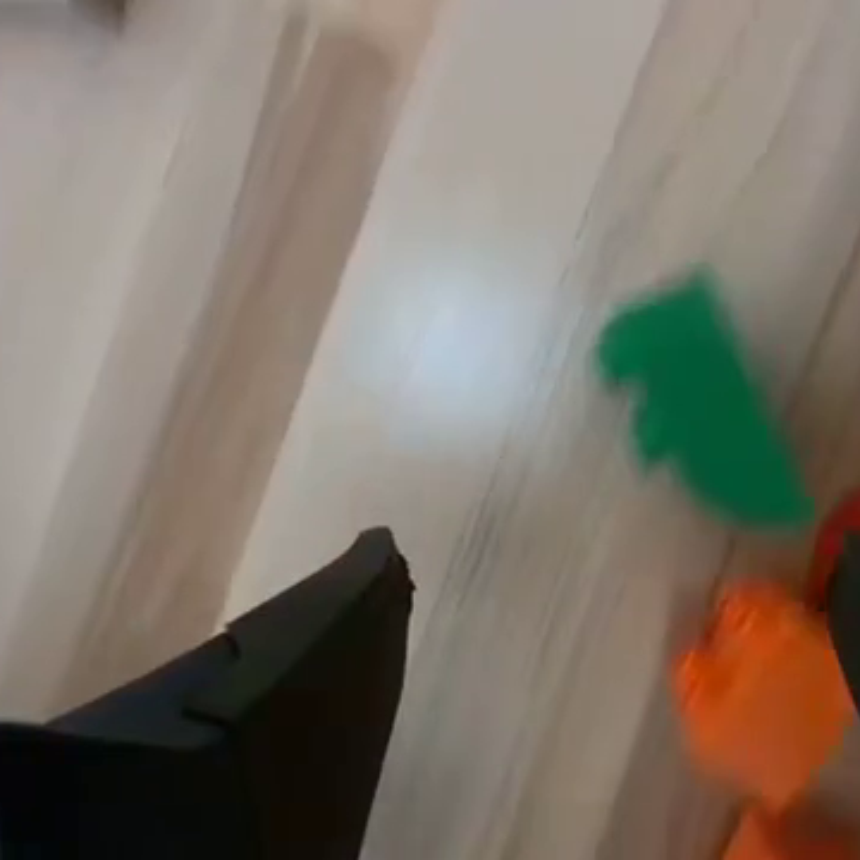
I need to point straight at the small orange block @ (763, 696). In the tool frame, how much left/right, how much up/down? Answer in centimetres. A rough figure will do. It's 3 centimetres right and 3 centimetres down.
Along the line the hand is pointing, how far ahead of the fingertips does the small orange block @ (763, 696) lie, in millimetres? Something like 14 millimetres.
